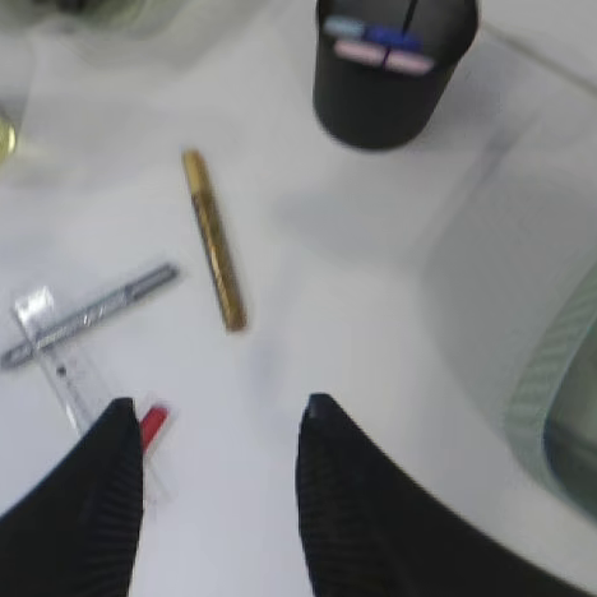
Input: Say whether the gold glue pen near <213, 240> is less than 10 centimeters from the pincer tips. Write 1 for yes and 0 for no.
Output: 0
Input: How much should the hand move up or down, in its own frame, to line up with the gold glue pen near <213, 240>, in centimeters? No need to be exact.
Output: Down 7 centimeters.
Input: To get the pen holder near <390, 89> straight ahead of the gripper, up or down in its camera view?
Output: Up.
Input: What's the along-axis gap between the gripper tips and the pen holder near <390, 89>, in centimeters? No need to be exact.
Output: Roughly 24 centimeters.
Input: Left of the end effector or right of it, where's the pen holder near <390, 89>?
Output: Right.
